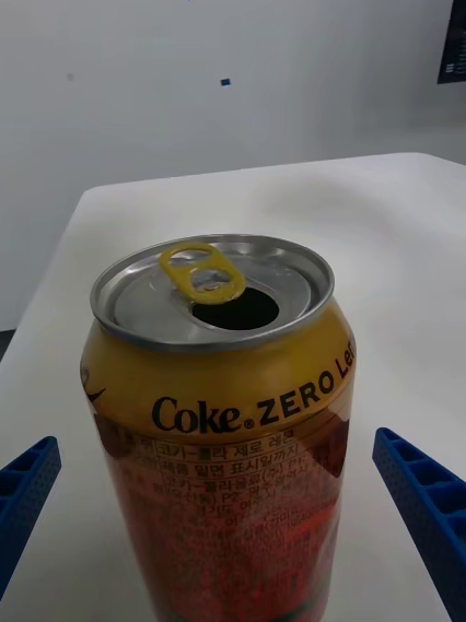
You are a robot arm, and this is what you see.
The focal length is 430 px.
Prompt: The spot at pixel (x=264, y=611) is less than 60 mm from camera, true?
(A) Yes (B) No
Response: B

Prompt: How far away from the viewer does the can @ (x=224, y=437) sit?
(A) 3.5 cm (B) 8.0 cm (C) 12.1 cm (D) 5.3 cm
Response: B

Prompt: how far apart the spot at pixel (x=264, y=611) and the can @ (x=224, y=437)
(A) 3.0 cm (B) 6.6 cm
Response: B

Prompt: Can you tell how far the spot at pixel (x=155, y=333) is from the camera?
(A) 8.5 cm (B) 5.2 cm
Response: A

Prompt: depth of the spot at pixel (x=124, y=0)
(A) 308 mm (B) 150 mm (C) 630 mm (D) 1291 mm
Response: D

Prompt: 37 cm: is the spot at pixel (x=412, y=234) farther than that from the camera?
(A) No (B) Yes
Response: B

